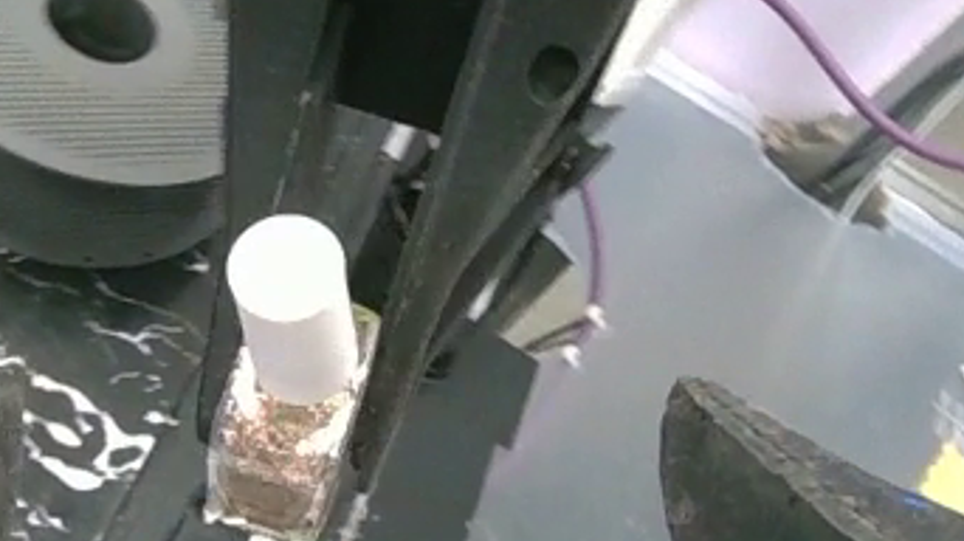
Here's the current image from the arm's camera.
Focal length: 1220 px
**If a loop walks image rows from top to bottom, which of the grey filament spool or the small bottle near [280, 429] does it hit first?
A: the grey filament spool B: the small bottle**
A: the grey filament spool

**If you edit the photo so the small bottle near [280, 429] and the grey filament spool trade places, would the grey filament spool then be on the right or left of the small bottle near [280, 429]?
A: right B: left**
A: right

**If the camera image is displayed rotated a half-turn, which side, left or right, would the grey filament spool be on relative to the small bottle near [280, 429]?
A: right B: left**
A: right

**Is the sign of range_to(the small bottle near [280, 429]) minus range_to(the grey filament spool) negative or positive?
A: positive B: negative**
B: negative

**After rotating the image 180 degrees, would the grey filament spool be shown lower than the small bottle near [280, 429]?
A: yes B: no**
A: yes

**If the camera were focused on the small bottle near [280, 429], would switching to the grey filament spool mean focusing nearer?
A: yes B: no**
B: no

